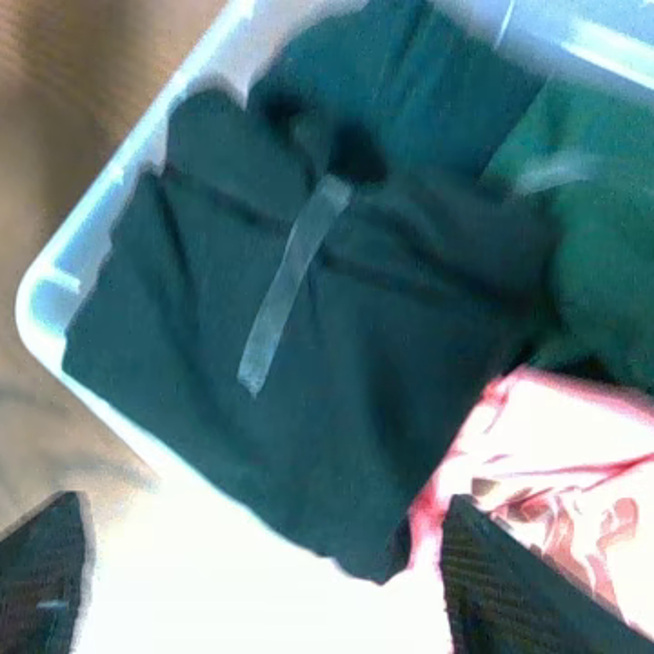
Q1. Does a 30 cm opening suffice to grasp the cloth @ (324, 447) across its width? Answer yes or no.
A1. Yes

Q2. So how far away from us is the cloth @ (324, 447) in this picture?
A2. Around 21.9 cm

